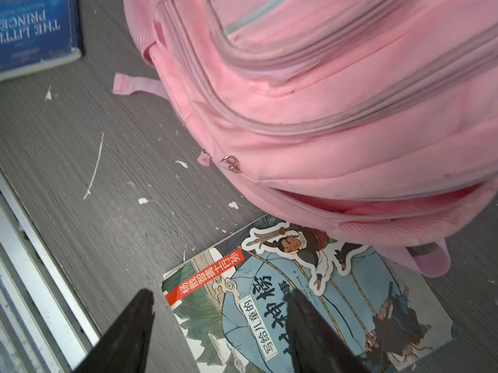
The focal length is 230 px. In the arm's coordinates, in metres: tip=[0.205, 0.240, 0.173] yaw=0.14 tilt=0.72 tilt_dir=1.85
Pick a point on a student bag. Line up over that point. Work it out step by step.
Student bag: pixel (352, 101)
Where the gripper would land: (237, 256)
Gap right in the image ≈ 0.077 m
Gap up in the image ≈ 0.094 m
Image right, in the arm's axes = (cos(yaw), sin(yaw)) = (cos(0.14), sin(0.14)) = (0.990, 0.140)
Image up, in the arm's axes = (-sin(yaw), cos(yaw)) = (-0.140, 0.990)
Move = gap right × image right + gap up × image up = 0.077 × (0.990, 0.140) + 0.094 × (-0.140, 0.990) = (0.063, 0.104) m
Goal = tip + move = (0.205, 0.240) + (0.063, 0.104) = (0.268, 0.344) m
Distance to move = √(0.063² + 0.104²) = 0.122 m
Lined up to begin with (within 0.02 m)? 0.122 ≥ 0.02, so no
